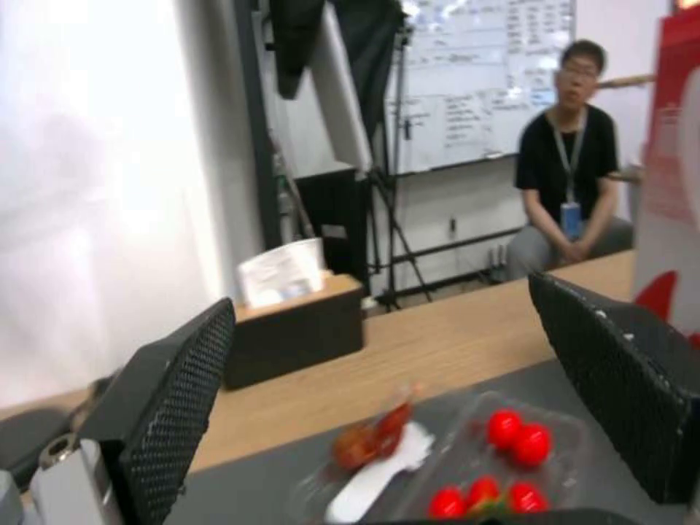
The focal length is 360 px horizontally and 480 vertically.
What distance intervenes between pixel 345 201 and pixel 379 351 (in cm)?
207.5

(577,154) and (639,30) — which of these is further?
(639,30)

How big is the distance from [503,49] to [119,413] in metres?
2.90

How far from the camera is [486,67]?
97.26 inches

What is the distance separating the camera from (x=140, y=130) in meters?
0.53

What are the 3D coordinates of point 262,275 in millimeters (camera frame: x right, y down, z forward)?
(-134, 12, 552)

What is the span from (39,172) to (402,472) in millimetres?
597

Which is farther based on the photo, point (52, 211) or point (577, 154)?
point (577, 154)

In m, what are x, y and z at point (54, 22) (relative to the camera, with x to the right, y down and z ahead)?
(-0.410, -0.253, 0.490)

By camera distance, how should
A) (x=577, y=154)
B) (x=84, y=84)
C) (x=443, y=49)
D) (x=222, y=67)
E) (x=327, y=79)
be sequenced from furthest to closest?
(x=443, y=49), (x=577, y=154), (x=327, y=79), (x=222, y=67), (x=84, y=84)

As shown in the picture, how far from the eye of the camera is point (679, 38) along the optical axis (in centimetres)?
33.7

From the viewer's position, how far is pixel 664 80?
356 millimetres

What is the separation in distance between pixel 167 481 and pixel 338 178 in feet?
8.43

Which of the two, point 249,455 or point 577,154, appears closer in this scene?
point 249,455

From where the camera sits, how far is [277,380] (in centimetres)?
51.8

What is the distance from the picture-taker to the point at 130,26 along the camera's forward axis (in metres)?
0.51

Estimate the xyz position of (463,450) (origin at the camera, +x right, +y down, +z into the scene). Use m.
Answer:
(0.109, 0.133, 0.339)

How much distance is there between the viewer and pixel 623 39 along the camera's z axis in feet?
8.71

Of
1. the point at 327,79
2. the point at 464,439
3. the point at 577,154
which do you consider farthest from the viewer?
the point at 577,154

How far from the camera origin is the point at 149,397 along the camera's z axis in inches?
2.94

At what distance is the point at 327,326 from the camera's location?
53.6cm

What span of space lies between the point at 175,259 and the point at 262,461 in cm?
27.9

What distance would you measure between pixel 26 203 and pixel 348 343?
1.667 ft
